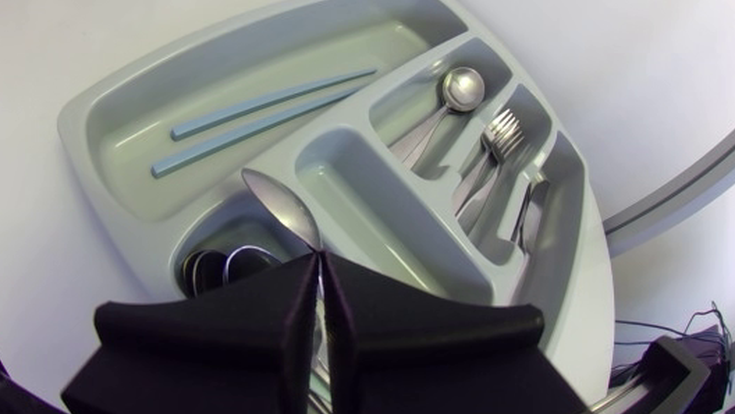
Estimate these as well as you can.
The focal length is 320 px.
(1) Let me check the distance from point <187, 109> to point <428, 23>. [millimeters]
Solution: About 269 millimeters, straight-line.
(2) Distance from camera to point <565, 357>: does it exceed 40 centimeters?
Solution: no
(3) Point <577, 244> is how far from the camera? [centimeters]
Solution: Roughly 22.1 centimeters from the viewpoint.
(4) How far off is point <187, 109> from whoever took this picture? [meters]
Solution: I'd say 0.155 meters.
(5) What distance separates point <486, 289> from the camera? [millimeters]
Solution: Estimated at 158 millimeters.
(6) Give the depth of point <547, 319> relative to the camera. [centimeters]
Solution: Its depth is about 17.9 centimeters.
